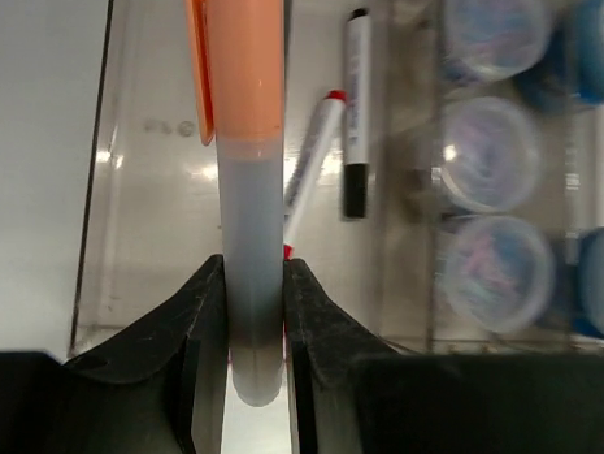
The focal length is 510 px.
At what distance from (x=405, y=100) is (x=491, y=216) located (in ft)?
0.256

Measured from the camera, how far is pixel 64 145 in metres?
0.254

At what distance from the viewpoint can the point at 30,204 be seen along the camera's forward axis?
0.249 meters

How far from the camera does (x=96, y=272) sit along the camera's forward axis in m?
0.256

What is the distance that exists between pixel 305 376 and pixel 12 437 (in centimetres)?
1.9

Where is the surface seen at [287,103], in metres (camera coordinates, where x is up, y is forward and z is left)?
(0.070, 0.287, 0.008)

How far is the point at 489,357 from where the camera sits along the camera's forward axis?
3.6 centimetres

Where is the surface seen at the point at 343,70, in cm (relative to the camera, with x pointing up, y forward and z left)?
(9.2, 29.7, -2.4)

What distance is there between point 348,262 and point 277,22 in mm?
209

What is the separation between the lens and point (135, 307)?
26.0 cm

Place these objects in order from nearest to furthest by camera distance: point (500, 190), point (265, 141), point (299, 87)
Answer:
point (265, 141) → point (500, 190) → point (299, 87)

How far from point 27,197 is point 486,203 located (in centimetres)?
23.3

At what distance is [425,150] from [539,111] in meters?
0.084

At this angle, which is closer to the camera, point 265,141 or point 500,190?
point 265,141

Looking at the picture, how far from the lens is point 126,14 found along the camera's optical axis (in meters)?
0.266

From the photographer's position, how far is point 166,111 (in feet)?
0.883

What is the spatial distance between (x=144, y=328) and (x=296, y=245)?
0.639 ft

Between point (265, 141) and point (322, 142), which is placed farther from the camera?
point (322, 142)

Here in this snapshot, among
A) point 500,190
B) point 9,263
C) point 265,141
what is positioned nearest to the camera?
point 265,141

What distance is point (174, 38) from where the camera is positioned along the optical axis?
272 millimetres

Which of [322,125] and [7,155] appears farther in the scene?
[322,125]

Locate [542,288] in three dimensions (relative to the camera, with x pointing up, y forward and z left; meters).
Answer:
(-0.032, 0.270, -0.125)

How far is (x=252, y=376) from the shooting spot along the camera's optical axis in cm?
4.1
